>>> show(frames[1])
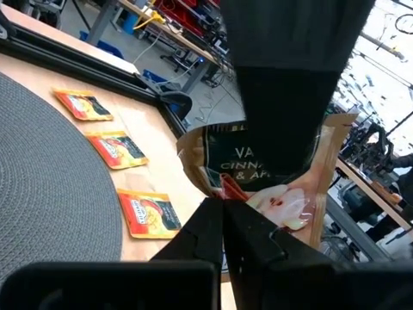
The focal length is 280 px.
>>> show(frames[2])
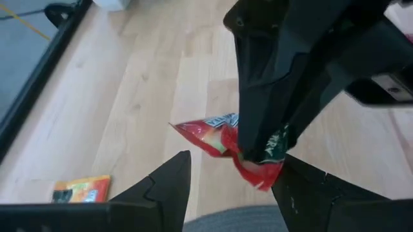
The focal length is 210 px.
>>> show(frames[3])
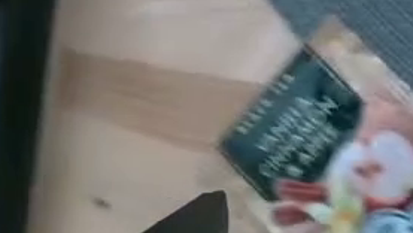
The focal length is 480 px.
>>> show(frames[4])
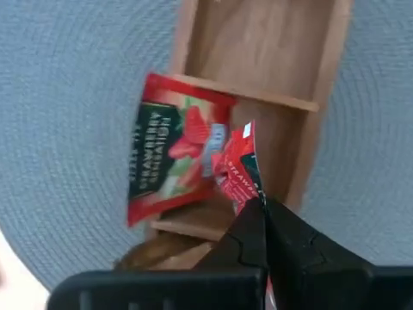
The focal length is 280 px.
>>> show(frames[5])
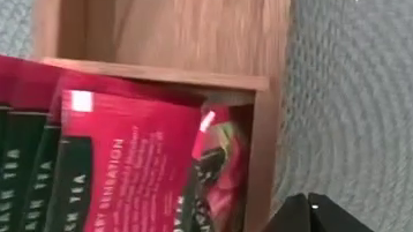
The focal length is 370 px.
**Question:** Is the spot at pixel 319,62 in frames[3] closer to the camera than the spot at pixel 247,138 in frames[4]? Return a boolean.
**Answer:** false

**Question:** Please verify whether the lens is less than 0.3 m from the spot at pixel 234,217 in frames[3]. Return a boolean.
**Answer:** true

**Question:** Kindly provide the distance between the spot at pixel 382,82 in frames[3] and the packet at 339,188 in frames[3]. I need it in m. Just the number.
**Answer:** 0.04

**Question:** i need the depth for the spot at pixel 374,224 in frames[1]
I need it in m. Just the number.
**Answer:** 2.42

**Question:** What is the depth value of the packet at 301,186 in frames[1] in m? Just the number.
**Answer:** 0.11

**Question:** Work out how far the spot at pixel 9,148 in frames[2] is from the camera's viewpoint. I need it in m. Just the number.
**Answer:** 0.31

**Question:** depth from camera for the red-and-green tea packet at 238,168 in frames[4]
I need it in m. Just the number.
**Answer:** 0.12

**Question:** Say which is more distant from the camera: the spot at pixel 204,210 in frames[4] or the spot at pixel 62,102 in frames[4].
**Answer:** spot at pixel 62,102 in frames[4]

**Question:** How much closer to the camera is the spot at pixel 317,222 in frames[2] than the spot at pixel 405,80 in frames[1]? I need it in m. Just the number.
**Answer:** 3.58

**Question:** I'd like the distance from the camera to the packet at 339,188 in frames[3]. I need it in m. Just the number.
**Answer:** 0.15

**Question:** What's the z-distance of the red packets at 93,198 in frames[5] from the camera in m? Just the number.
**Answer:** 0.11

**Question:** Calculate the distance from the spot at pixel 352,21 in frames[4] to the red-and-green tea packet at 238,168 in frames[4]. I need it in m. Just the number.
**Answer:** 0.13

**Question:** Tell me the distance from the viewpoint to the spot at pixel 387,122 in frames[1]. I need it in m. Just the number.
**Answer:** 3.71

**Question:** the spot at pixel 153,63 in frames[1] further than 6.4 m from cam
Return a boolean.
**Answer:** false

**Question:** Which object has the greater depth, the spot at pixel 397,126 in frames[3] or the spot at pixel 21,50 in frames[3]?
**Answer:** spot at pixel 21,50 in frames[3]

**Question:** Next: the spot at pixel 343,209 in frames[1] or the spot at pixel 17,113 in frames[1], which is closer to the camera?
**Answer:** spot at pixel 17,113 in frames[1]

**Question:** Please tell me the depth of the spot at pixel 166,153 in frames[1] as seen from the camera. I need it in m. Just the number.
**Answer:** 0.45

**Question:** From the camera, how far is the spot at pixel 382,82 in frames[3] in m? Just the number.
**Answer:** 0.14

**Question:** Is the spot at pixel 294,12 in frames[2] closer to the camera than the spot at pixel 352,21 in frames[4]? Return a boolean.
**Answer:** true

